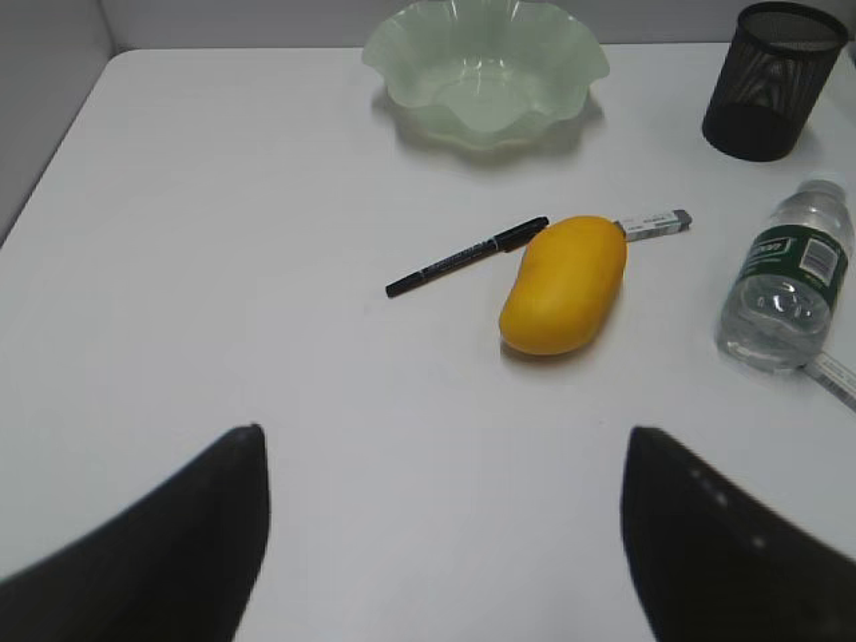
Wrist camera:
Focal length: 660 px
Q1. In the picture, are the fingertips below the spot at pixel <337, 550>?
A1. No.

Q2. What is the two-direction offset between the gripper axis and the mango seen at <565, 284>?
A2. Right 7.9 cm, down 6.4 cm.

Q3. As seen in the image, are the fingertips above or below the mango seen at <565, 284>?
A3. Below.

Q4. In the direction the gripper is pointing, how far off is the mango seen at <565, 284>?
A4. 27.6 cm.

